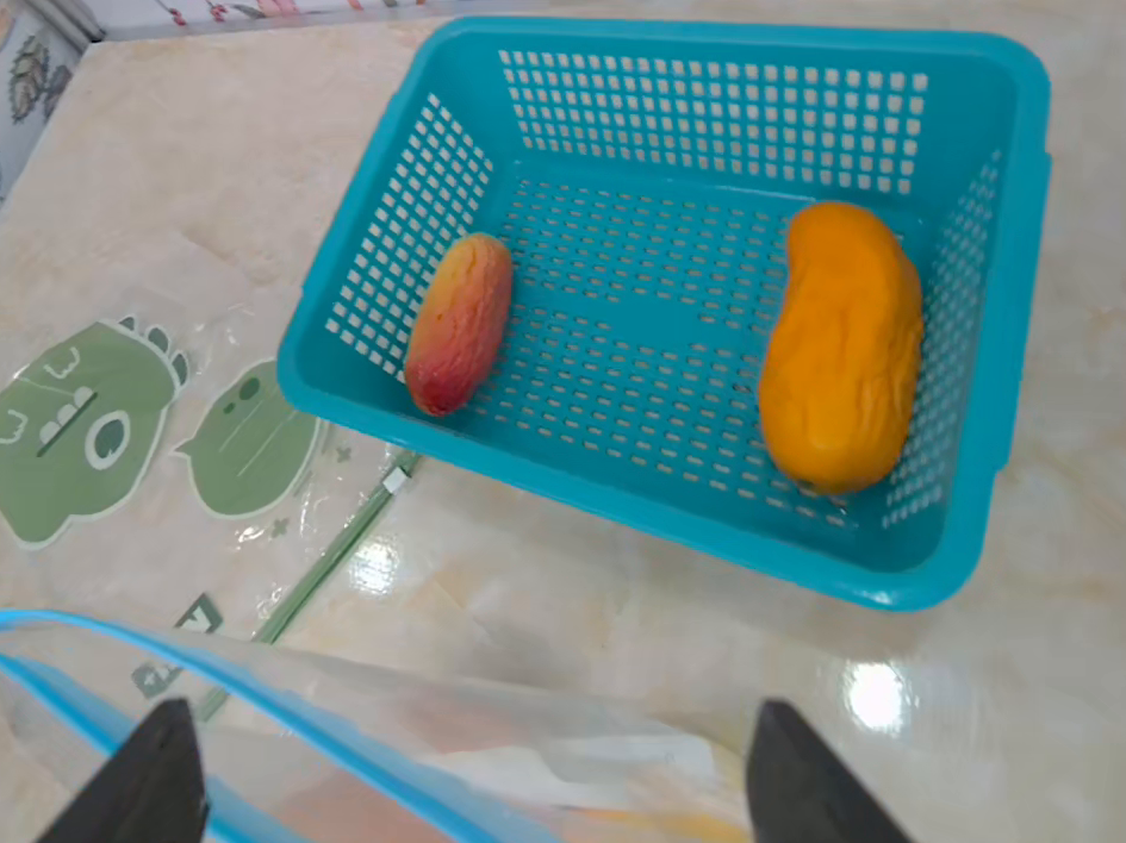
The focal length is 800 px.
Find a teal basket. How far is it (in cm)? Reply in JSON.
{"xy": [634, 147], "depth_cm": 52.6}
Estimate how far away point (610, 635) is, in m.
0.430
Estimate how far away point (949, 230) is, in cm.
42.9
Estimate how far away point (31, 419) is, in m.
0.662
